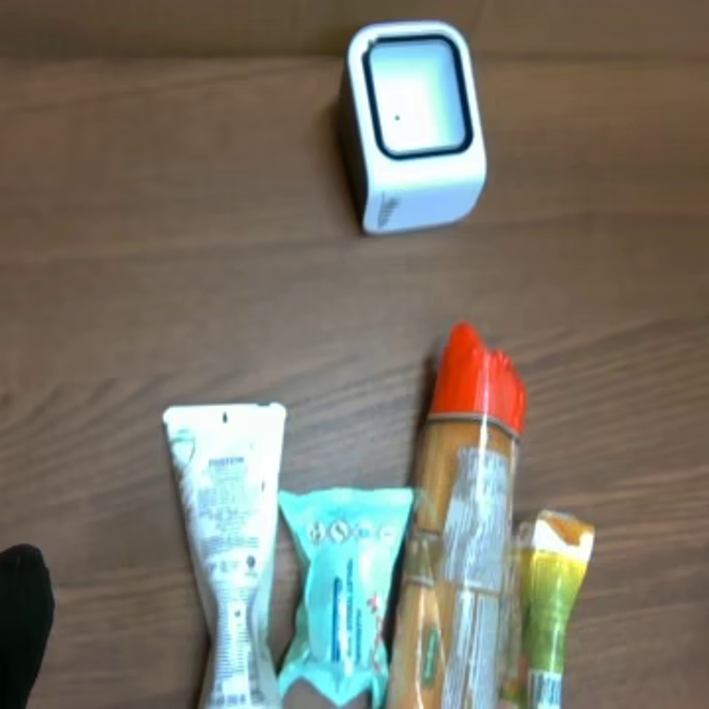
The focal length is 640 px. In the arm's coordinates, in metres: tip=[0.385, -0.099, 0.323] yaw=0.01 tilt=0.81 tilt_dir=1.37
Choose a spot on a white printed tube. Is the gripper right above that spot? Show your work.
White printed tube: at (223, 436)
Spot straight below the gripper: (262, 574)
Gap right in the image: about -0.029 m
Gap up in the image: about 0.083 m
Image right, in the arm's axes = (cos(yaw), sin(yaw)) = (cos(0.01), sin(0.01)) = (1.000, 0.010)
Image up, in the arm's axes = (-sin(yaw), cos(yaw)) = (-0.010, 1.000)
Move = gap right * image right + gap up * image up = -0.029 * (1.000, 0.010) + 0.083 * (-0.010, 1.000) = (-0.030, 0.083) m
Target = tip + move = (0.385, -0.099) + (-0.030, 0.083) = (0.355, -0.016) m
Distance to move = sqrt((-0.030)^2 + 0.083^2) = 0.088 m
Lined up (within 0.02 m)? 0.088 >= 0.02, so no
